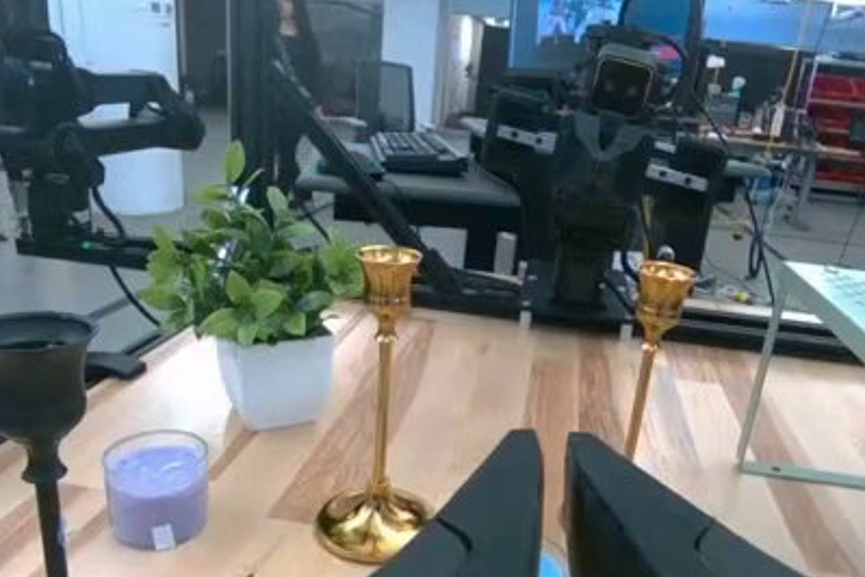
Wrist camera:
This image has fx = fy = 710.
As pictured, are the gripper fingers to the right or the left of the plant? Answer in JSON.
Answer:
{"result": "right"}
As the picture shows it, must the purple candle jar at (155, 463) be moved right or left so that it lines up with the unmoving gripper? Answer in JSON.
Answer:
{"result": "right"}
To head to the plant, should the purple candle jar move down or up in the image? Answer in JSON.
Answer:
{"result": "up"}
